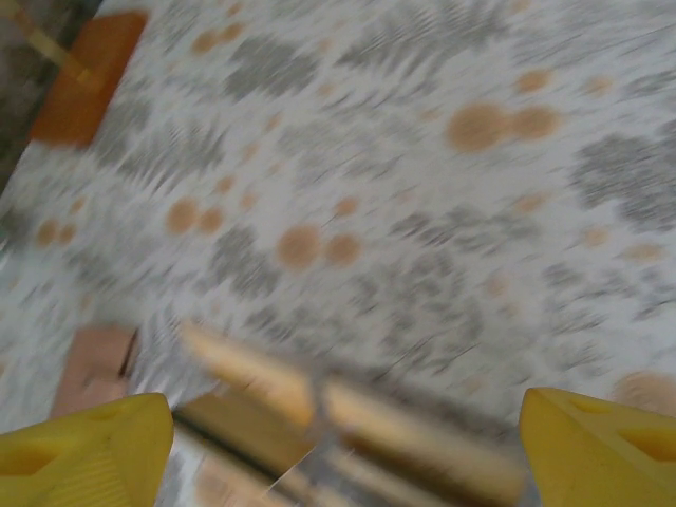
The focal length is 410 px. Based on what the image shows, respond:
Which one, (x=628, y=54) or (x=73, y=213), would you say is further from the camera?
(x=73, y=213)

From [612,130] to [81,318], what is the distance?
50.6 cm

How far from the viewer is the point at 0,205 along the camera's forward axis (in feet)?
1.86

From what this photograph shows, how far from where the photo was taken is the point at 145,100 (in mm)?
515

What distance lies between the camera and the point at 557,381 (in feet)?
0.81

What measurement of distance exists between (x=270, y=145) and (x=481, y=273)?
0.24 m

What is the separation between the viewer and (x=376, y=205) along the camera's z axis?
0.34 metres

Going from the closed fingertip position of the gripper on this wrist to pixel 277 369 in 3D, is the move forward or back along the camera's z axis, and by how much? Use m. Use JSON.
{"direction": "forward", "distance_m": 0.108}

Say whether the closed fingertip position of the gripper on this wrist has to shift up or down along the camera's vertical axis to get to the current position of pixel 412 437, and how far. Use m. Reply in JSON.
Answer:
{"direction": "down", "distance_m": 0.043}

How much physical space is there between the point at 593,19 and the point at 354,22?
0.703 ft

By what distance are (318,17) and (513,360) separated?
15.41 inches

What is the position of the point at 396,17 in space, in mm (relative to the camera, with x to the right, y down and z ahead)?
(54, -228, 396)

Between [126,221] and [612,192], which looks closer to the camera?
[612,192]

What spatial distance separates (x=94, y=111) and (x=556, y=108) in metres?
0.54

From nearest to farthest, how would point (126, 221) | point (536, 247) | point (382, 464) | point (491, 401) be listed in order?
1. point (382, 464)
2. point (491, 401)
3. point (536, 247)
4. point (126, 221)

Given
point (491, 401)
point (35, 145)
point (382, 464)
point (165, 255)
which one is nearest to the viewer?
point (382, 464)

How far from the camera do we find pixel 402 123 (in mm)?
352

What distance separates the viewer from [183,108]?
0.48m

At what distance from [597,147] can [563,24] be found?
0.380 feet

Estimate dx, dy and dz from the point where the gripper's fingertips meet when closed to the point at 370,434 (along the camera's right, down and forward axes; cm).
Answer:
(1.2, 4.8, 9.7)

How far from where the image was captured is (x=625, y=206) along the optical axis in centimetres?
26.4

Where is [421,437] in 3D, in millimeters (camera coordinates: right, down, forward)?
(34, 78, 173)

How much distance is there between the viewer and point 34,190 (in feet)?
1.80

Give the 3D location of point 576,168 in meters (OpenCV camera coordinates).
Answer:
(0.163, -0.059, 0.284)

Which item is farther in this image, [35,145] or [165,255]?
[35,145]

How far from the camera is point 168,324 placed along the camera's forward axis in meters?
0.38

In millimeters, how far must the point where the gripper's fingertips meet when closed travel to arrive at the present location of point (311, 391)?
110
